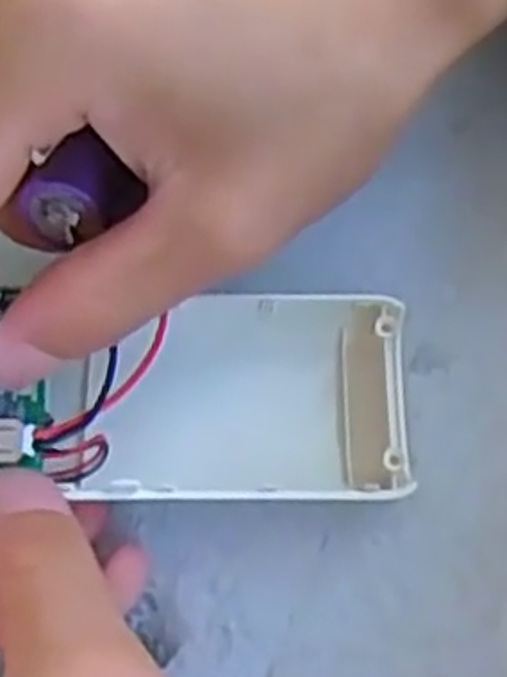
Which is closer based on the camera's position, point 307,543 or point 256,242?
point 256,242

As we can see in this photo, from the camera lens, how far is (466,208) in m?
0.263

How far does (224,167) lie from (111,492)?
0.071m

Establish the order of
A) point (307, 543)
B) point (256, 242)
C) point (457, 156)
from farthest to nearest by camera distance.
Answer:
point (457, 156), point (307, 543), point (256, 242)

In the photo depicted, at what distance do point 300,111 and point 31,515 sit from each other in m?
0.087

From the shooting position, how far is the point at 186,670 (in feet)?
0.770

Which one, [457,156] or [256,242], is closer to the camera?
[256,242]

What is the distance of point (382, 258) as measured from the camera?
0.849ft

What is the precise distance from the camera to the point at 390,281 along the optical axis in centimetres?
25.7

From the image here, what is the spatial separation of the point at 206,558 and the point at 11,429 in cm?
5.0

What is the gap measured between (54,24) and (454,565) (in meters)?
0.133

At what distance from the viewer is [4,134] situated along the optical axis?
0.187 metres

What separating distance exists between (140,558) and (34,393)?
40mm

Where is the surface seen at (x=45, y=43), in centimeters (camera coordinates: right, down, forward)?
(-3.4, -4.8, 18.0)

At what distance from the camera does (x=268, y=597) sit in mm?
238

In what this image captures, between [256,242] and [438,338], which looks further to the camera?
[438,338]

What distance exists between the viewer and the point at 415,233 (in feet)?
0.855

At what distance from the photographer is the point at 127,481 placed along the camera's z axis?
0.229 m

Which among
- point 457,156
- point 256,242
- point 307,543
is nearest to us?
point 256,242

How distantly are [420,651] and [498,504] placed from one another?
33 millimetres

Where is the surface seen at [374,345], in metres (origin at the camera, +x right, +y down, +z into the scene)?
(0.026, 0.001, 0.243)

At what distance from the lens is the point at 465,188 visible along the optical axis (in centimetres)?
26.4

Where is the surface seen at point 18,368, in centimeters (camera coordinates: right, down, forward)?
(-4.5, 0.5, 22.1)
